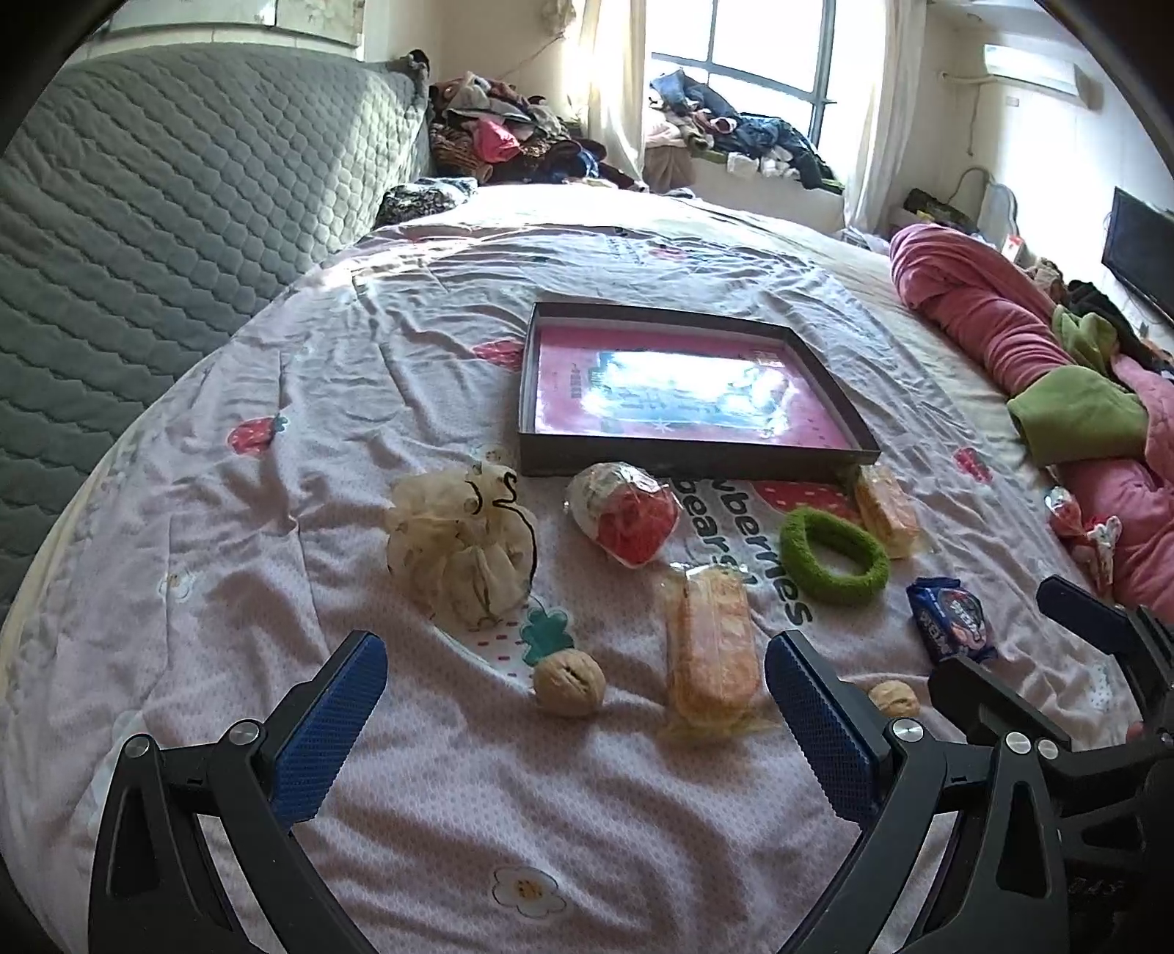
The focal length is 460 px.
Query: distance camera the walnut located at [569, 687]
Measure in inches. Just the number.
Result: 7.6
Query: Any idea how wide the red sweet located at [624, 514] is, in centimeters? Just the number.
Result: 5.0
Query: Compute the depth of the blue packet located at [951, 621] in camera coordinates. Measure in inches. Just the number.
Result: 8.3
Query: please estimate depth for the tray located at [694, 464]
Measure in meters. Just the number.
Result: 0.330
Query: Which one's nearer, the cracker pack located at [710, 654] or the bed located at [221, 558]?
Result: cracker pack
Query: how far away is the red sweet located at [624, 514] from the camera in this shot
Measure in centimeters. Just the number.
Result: 25.8
